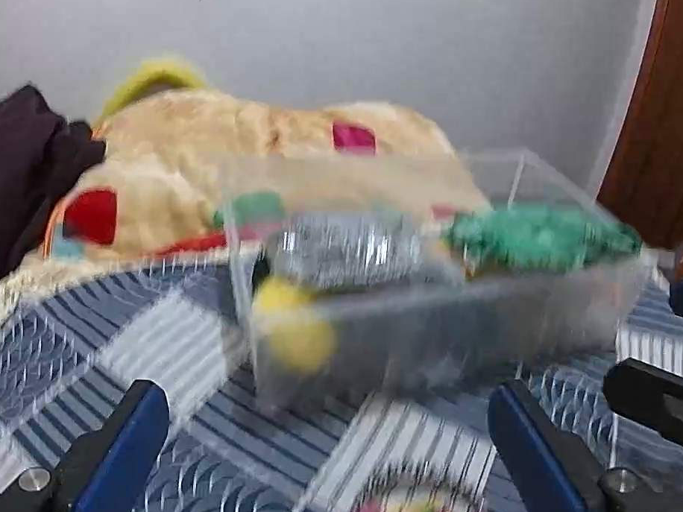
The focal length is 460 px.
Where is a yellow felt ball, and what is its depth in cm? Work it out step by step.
Position in the image: (301, 341)
Edge pixels: (265, 279), (318, 369)
Size in pixels = sqrt((318 - 265)**2 + (369 - 279)**2) = 104 px
Physical size ~ 4.9 cm
Distance from the camera = focal length * physical size / size in pixels = 460 * 4.9 / 104 = 21.7 cm
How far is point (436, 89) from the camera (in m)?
1.669
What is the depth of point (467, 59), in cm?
162.5
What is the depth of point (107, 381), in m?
0.231
